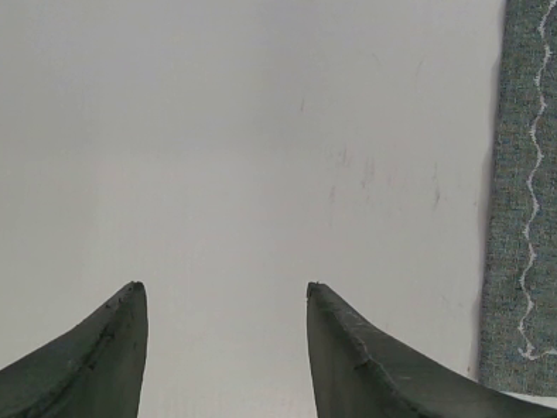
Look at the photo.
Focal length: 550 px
<question>How much farther into the scene does point (263, 213) lie than point (358, 341)? Answer in inches. A rough figure will do.</question>
<answer>7</answer>
<question>Distance from point (454, 400) to point (358, 341)? Answer in inches. A rough figure will do.</question>
<answer>1</answer>
<question>Say which is nearer to the lens: point (287, 4) or point (342, 381).</question>
<answer>point (342, 381)</answer>
<question>How much distance separates the camera from point (454, 400)? Answer in inches. A rough figure will do.</question>
<answer>3</answer>
<question>Is point (235, 44) or point (508, 401) the nearer one?</question>
<answer>point (508, 401)</answer>
<question>Distance between point (235, 44) and point (263, 213) please
Answer in inches. A rough figure will do.</question>
<answer>3</answer>
<question>what is distance between point (342, 381) and point (287, 4)
Answer in inches. A rough figure will do.</question>
<answer>9</answer>
